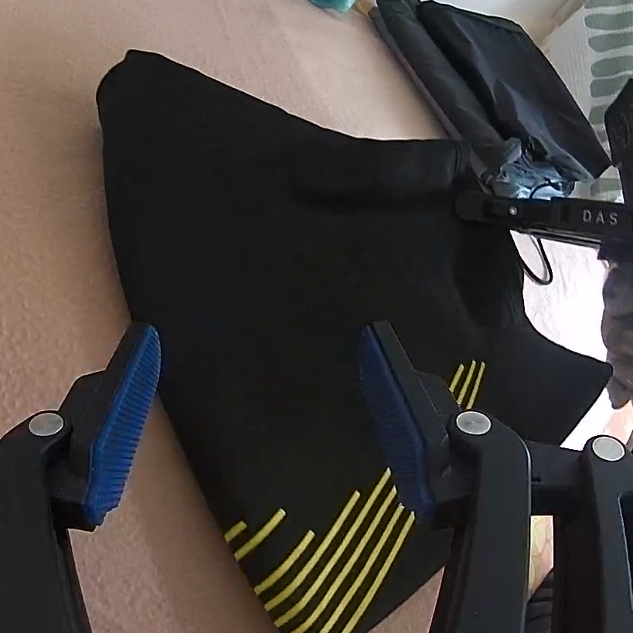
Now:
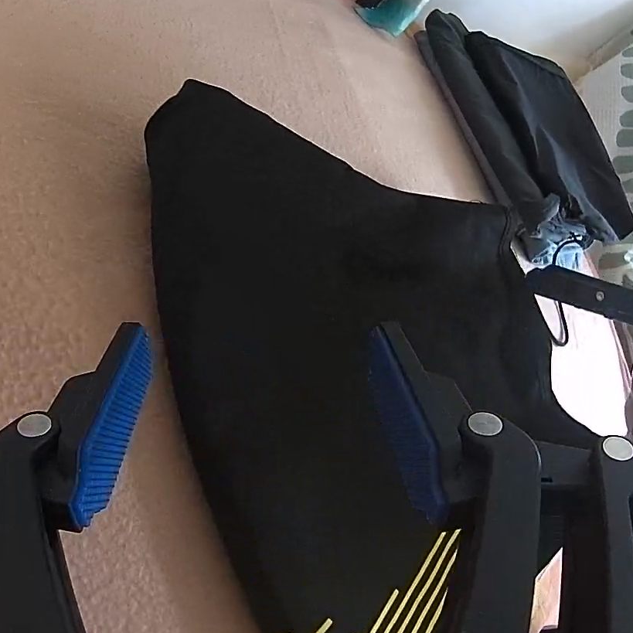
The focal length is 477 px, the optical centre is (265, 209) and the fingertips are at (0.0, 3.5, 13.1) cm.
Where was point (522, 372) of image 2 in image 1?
[492, 301]
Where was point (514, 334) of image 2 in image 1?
[480, 265]
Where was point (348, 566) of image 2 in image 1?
[303, 470]
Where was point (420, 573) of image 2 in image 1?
[382, 479]
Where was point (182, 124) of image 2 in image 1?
[126, 87]
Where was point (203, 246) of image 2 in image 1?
[146, 183]
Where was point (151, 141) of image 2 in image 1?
[100, 104]
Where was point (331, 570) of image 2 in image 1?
[279, 472]
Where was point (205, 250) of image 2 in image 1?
[148, 185]
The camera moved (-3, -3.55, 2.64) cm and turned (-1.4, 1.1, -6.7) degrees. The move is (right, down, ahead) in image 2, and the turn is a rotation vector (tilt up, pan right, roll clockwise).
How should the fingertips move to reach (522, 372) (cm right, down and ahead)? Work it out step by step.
Same point in image 1: (492, 301)
Lens distortion: too large to triangulate
Estimated depth ≈ 20.4 cm
Right of the camera ≈ 12.9 cm
Down from the camera ≈ 8.2 cm
Offset = (right, down, depth) - fingertips = (12.9, 8.2, 20.4) - (0.0, 3.5, 13.1) = (12.9, 4.7, 7.3) cm
Is that point where the fingertips would close? no
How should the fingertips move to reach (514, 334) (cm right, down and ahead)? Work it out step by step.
Same point in image 1: (480, 265)
Lens distortion: too large to triangulate
Estimated depth ≈ 21.7 cm
Right of the camera ≈ 12.9 cm
Down from the camera ≈ 6.5 cm
Offset = (right, down, depth) - fingertips = (12.9, 6.5, 21.7) - (0.0, 3.5, 13.1) = (12.9, 3.0, 8.6) cm
Is that point where the fingertips would close? no
